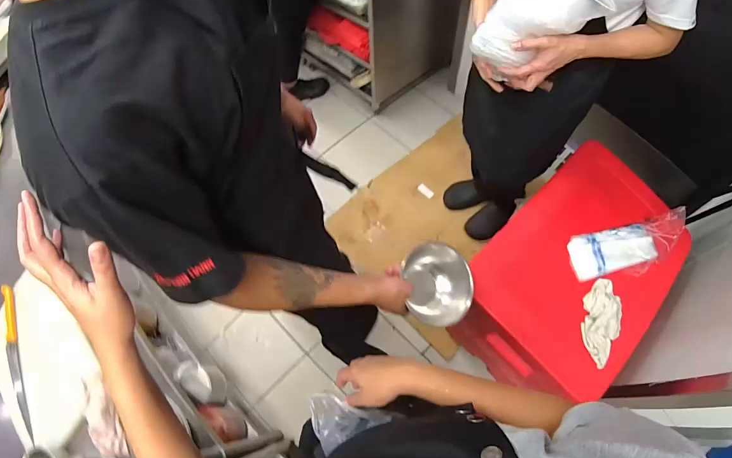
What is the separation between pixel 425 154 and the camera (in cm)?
167.7

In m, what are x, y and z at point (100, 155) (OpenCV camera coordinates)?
(-0.169, -0.052, 0.206)

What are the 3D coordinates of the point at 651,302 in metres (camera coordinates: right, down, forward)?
(0.730, 0.168, 0.797)

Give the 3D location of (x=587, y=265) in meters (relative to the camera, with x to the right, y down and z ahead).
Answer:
(0.558, 0.080, 0.874)

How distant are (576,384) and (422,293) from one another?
0.455 meters

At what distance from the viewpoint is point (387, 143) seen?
1.726 metres

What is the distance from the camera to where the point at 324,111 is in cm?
182.6

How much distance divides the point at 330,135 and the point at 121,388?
1.585 metres

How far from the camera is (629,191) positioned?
94.9 centimetres

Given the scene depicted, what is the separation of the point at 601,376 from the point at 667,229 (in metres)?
0.445

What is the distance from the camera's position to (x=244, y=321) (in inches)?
56.47

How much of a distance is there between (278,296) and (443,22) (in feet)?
4.887

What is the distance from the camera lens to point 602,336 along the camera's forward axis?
2.574ft

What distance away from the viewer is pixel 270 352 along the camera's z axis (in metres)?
1.380

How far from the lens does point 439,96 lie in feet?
5.886

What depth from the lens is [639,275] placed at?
0.816 metres
